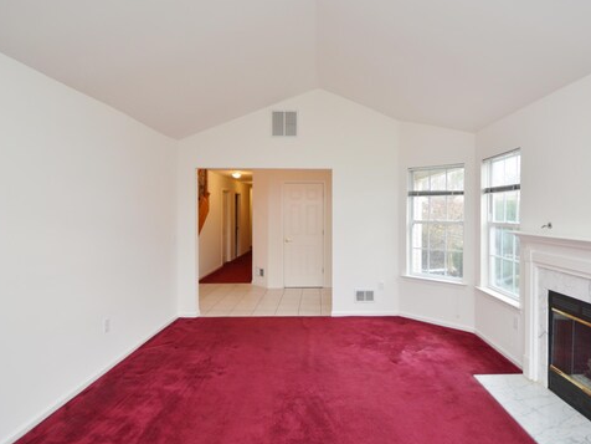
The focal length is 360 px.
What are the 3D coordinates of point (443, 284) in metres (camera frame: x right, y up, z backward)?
(1.80, -0.75, -4.23)

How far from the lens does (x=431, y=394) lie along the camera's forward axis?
2.69m

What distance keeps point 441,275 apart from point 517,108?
84.0 inches

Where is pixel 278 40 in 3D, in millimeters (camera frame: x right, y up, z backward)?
(-139, 1640, -3266)

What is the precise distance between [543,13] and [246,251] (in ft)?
33.6

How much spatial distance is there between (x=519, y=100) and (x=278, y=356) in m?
3.16

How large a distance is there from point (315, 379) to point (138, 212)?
2446 millimetres

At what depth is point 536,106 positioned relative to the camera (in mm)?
2800

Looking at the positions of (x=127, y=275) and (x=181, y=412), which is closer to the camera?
(x=181, y=412)

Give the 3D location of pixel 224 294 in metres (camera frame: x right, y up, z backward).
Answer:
(-1.17, -1.21, -6.21)

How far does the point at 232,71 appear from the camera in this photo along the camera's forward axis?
11.7 feet

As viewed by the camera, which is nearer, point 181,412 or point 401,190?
point 181,412

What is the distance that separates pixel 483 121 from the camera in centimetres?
355

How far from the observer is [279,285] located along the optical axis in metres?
6.57

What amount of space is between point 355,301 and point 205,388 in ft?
7.92

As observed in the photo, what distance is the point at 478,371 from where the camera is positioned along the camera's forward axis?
9.94 feet

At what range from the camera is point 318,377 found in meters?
3.05

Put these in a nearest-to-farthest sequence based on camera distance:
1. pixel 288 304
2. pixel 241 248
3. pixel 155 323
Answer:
pixel 155 323 < pixel 288 304 < pixel 241 248

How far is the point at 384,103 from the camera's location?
169 inches

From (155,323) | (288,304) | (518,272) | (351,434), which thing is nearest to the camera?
(351,434)

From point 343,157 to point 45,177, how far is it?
3.22 metres

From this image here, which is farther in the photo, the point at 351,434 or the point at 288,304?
the point at 288,304

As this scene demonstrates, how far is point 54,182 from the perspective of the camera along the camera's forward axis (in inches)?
106
